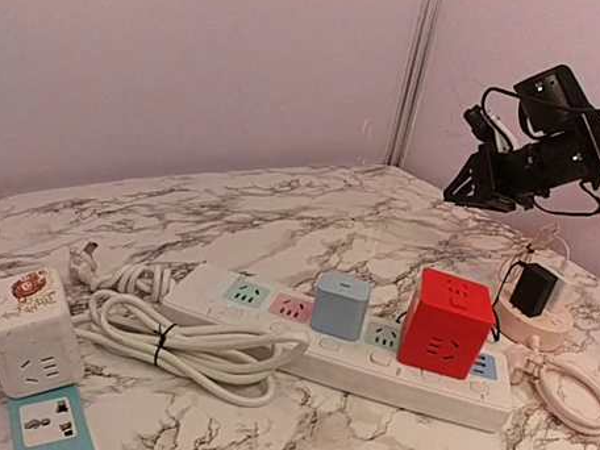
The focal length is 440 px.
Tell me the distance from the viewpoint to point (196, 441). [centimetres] It's 26.5 centimetres away.
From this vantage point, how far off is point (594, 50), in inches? 25.4 inches, roughly.
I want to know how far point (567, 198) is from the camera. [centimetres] Roughly 72.5 centimetres from the viewpoint.
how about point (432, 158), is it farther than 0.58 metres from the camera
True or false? true
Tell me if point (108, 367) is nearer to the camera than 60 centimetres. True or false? true
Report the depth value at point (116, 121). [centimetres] Maybe 64.9 centimetres.
